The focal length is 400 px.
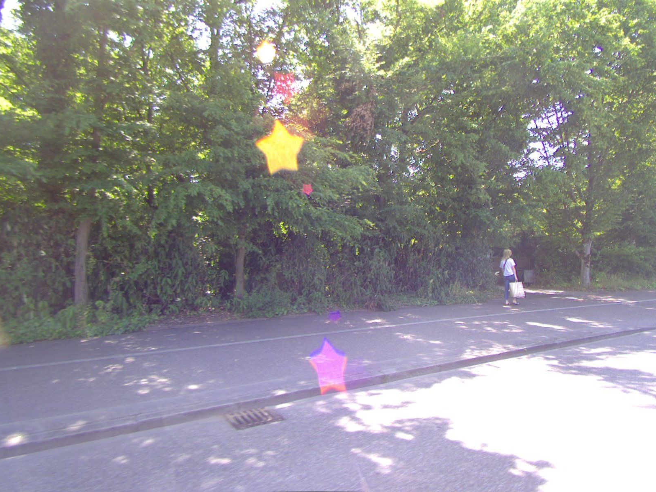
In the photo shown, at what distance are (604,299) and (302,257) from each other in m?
10.2

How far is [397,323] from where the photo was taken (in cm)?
890

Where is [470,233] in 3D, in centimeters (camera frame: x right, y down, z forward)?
(521, -45, 1486)

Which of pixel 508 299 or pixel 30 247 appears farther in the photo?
pixel 508 299

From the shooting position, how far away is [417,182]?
1423 cm

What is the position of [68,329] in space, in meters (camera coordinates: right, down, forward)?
(-4.74, 1.46, 7.27)

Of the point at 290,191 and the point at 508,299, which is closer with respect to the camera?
the point at 290,191

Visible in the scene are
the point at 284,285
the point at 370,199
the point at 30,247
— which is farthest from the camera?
the point at 370,199

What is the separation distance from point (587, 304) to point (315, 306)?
27.0ft

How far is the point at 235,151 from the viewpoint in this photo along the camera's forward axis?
7852mm

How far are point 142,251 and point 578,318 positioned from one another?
33.7ft

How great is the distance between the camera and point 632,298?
44.6 ft

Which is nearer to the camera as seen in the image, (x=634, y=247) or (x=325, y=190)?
(x=325, y=190)

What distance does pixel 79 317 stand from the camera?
789 centimetres

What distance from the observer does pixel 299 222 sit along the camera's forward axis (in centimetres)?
843

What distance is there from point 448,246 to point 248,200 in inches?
326

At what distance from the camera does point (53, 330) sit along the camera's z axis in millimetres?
7019

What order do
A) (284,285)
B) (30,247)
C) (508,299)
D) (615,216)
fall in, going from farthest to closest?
(615,216)
(508,299)
(284,285)
(30,247)

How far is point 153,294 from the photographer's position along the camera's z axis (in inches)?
348

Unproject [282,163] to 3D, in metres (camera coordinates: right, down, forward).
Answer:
(-1.01, -1.76, 8.92)

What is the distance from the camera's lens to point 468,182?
1552cm

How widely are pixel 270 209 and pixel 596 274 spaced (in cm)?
1612

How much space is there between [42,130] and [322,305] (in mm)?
6637
